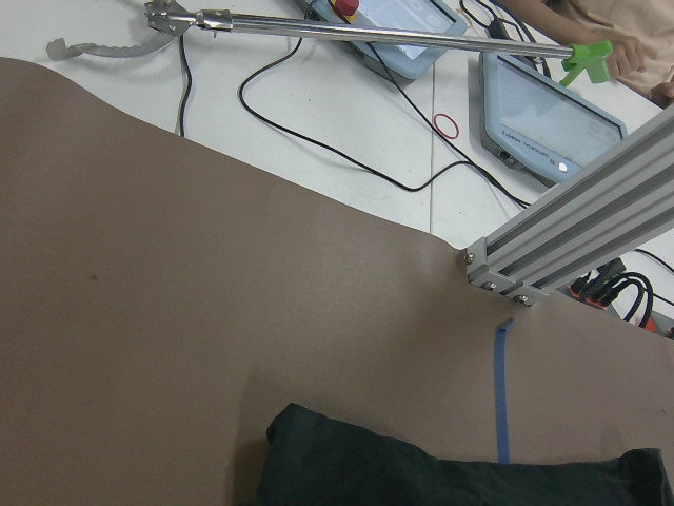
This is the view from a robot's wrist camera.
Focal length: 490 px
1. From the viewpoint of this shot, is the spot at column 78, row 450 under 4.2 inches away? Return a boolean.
False
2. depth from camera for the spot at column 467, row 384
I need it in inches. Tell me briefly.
I'd say 13.5 inches.
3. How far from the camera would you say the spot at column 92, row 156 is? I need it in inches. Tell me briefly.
11.7 inches from the camera.
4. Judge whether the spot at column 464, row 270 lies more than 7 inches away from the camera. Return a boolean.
True
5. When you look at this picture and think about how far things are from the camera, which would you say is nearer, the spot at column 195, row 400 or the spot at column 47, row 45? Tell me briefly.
Pretty sure it's the spot at column 195, row 400.
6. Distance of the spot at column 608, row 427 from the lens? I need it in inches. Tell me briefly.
About 15.2 inches from the camera.
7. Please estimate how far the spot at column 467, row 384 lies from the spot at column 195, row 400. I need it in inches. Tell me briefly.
Somewhere around 7.3 inches.
